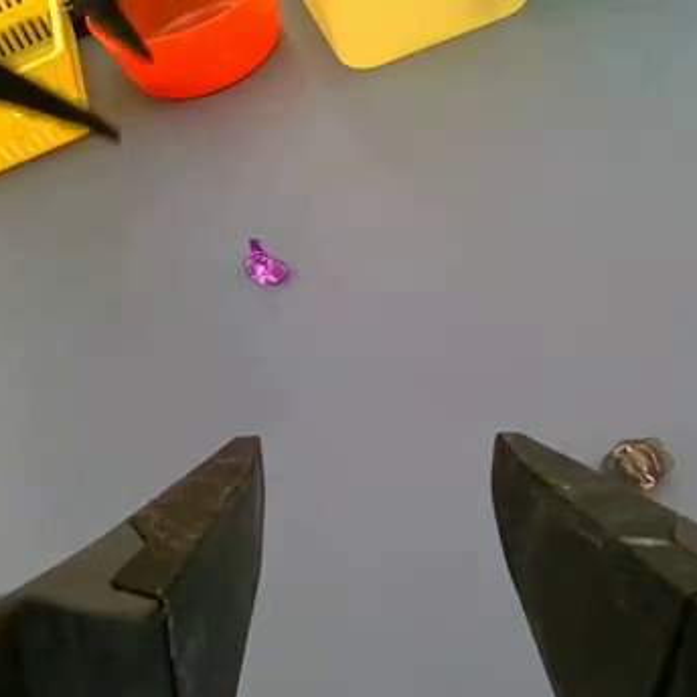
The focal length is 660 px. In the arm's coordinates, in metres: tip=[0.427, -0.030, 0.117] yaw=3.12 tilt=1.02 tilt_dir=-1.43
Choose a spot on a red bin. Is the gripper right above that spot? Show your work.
Red bin: at (183, 41)
Going straight down, the gripper lands at: (444, 650)
Error right in the picture ~ -0.102 m
Error up in the picture ~ 0.302 m
Picture right, in the arm's axes = (cos(yaw), sin(yaw)) = (cos(3.12), sin(3.12)) = (-1.000, 0.022)
Picture up, in the arm's axes = (-sin(yaw), cos(yaw)) = (-0.022, -1.000)
Move = error right * picture right + error up * picture up = -0.102 * (-1.000, 0.022) + 0.302 * (-0.022, -1.000) = (0.095, -0.304) m
New position = tip + move = (0.427, -0.030) + (0.095, -0.304) = (0.522, -0.334) m
Distance to move = sqrt(0.095**2 + (-0.304)**2) = 0.318 m
Lined up (within 0.02 m)? 0.318 >= 0.02, so no
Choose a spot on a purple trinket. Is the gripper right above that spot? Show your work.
Purple trinket: at (266, 264)
Going straight down, the gripper lands at: (444, 650)
Error right in the picture ~ -0.061 m
Error up in the picture ~ 0.165 m
Picture right, in the arm's axes = (cos(yaw), sin(yaw)) = (cos(3.12), sin(3.12)) = (-1.000, 0.022)
Picture up, in the arm's axes = (-sin(yaw), cos(yaw)) = (-0.022, -1.000)
Move = error right * picture right + error up * picture up = -0.061 * (-1.000, 0.022) + 0.165 * (-0.022, -1.000) = (0.057, -0.166) m
New position = tip + move = (0.427, -0.030) + (0.057, -0.166) = (0.484, -0.196) m
Distance to move = sqrt(0.057**2 + (-0.166)**2) = 0.176 m
Lined up (within 0.02 m)? 0.176 >= 0.02, so no
